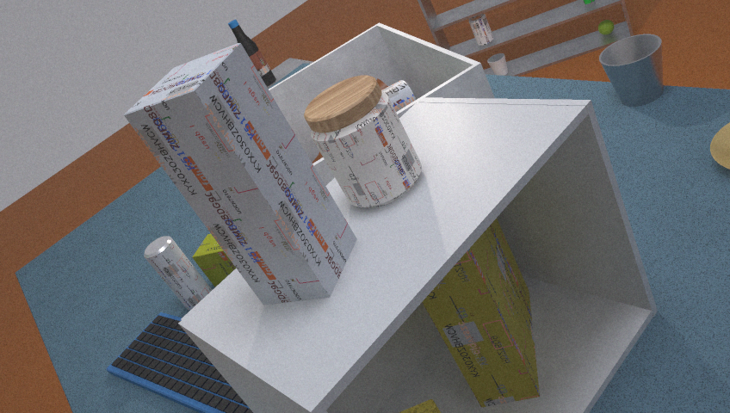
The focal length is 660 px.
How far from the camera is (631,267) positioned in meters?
0.676

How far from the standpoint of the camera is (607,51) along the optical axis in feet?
3.429

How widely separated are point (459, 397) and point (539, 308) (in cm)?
14.5

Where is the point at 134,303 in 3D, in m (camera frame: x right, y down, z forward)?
(-0.442, 0.186, 1.265)

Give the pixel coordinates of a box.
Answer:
[246,175]

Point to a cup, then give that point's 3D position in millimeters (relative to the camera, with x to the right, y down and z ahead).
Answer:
(638, 74), at (409, -198, 987)

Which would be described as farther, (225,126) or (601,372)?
(601,372)

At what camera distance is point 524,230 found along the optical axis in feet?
2.498

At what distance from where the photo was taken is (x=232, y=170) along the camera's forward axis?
1.514ft

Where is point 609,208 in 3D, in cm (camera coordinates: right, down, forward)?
(23.7, 0.2, 64.1)

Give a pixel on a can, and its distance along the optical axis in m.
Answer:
[176, 271], 1.095 m

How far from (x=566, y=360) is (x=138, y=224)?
116.3 centimetres

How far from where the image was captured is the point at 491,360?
65.5cm

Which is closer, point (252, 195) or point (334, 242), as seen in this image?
point (252, 195)

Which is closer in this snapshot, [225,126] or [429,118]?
[225,126]

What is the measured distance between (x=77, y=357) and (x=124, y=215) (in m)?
0.542

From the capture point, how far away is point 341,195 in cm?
64.5

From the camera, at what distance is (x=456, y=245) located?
0.499 meters

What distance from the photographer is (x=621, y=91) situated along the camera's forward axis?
3.366ft

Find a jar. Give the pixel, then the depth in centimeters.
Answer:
(363, 142), 55.4 centimeters

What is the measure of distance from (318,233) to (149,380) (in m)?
0.619
